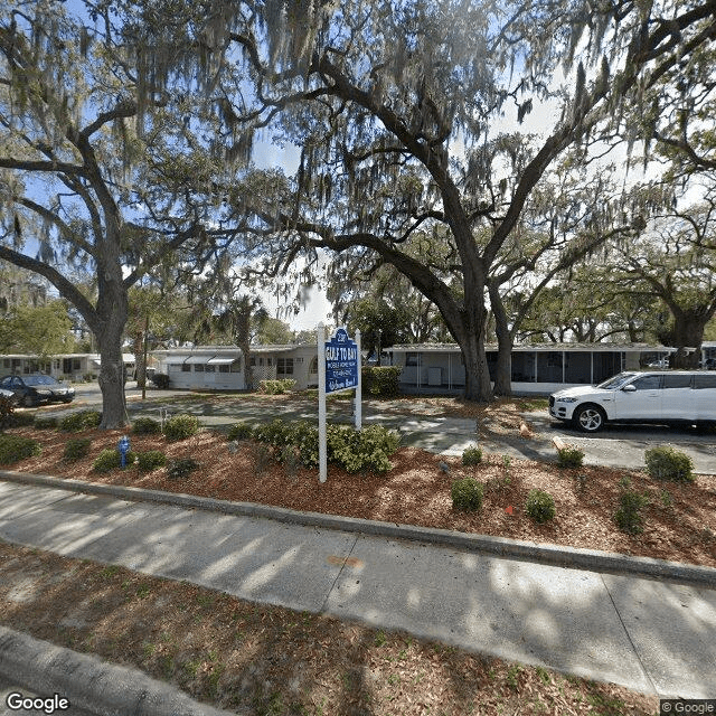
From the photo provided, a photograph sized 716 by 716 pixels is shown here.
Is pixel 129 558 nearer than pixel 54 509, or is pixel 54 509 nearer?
pixel 129 558

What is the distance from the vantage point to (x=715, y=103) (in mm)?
11312

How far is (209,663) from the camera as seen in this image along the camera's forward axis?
2398mm

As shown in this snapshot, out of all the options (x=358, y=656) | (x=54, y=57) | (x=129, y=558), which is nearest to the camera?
(x=358, y=656)

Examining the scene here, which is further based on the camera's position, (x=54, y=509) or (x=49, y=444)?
(x=49, y=444)

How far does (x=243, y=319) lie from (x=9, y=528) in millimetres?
19154

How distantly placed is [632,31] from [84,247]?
14517 millimetres

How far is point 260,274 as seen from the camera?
748 inches

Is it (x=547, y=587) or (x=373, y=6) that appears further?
(x=373, y=6)

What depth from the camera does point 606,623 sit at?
279cm

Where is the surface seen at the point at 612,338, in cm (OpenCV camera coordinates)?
(3433, -264, 4869)

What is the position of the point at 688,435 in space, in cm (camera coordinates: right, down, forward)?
(823, 194, 898)

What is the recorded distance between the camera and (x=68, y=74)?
25.1 ft

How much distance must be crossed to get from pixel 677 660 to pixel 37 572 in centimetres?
542

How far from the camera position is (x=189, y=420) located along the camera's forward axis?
8.29 m

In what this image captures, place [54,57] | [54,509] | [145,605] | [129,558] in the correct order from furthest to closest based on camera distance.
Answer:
[54,57], [54,509], [129,558], [145,605]

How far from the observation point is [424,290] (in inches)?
603

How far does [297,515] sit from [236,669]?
221cm

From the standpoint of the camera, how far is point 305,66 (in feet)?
24.0

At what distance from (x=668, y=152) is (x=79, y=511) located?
19.8 m

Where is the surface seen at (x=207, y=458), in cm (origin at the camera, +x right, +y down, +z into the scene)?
(-280, 186, 671)

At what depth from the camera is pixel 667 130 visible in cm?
1177

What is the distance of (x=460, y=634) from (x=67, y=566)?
12.5 ft
